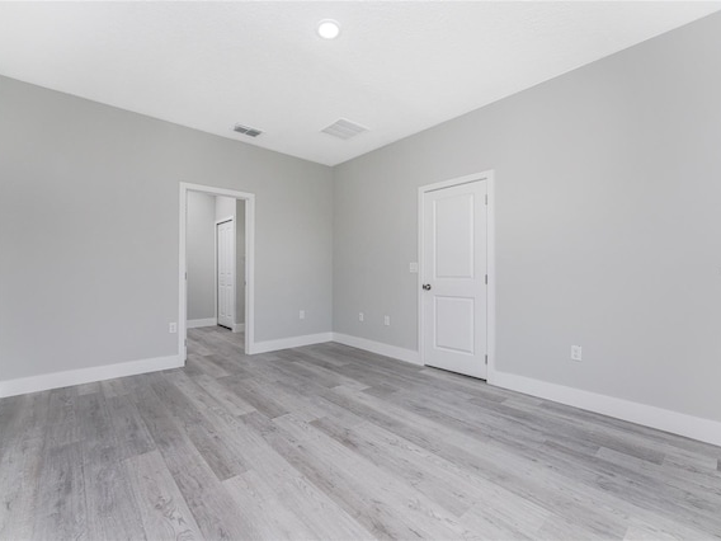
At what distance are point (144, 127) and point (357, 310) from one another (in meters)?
3.40

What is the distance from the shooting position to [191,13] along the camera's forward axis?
7.32 ft

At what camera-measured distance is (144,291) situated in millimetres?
3696

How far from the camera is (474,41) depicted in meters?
2.48

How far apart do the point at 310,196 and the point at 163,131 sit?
2.05m

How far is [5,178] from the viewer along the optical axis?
297cm

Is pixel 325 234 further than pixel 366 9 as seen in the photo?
Yes

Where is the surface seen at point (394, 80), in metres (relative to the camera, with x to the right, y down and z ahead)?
(0.30, -1.67, 3.00)

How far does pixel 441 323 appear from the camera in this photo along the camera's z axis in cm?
392

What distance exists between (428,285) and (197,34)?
10.3ft

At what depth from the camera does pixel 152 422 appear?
8.23 ft

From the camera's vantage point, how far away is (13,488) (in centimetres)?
172

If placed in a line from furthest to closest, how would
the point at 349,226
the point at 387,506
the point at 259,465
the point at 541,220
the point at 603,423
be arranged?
1. the point at 349,226
2. the point at 541,220
3. the point at 603,423
4. the point at 259,465
5. the point at 387,506

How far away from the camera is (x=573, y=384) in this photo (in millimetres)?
2850

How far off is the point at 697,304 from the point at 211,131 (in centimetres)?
487

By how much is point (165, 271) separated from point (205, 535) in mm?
3064

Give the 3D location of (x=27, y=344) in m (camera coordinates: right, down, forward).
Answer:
(-2.99, 0.67, 3.05)

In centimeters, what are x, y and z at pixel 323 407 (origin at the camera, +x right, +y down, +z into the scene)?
(-31, 113, 282)

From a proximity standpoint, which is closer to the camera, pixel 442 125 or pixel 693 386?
pixel 693 386

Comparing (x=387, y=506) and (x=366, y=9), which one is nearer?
(x=387, y=506)

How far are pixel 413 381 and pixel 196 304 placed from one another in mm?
5032

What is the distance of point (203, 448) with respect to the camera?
7.03 feet

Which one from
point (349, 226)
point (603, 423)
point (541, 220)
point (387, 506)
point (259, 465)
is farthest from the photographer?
point (349, 226)
